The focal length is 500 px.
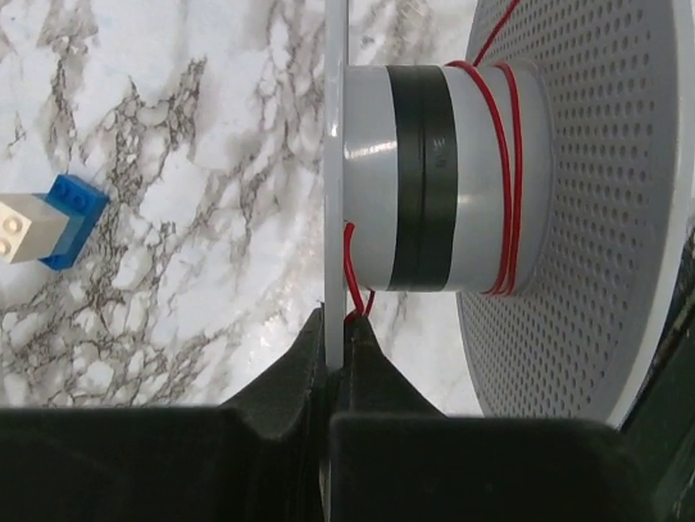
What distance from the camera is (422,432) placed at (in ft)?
0.11

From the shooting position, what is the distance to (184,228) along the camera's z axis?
38.2 cm

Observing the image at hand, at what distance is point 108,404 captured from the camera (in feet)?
1.33

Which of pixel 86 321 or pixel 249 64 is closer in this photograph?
pixel 249 64

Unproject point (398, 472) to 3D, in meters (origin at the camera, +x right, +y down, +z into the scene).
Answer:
(0.003, 0.013, 0.031)

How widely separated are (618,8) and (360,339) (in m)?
0.10

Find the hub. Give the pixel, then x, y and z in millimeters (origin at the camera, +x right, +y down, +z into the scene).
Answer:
(425, 177), at (23, -25, 148)

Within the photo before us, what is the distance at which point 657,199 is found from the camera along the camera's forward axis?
3.79 inches

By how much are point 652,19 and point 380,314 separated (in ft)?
0.98

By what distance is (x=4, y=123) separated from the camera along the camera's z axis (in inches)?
14.93

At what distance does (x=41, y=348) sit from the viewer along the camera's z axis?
0.40 metres

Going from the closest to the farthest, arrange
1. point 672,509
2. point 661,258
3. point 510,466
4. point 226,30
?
point 510,466 → point 661,258 → point 226,30 → point 672,509

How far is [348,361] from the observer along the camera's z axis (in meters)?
0.10

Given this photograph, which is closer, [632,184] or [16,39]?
[632,184]

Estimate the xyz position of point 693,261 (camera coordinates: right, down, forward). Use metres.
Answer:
(0.263, 0.000, 0.370)

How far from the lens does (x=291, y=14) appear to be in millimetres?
356

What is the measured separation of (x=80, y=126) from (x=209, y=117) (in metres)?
0.10

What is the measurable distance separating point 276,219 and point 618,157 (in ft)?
0.95

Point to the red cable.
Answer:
(517, 151)
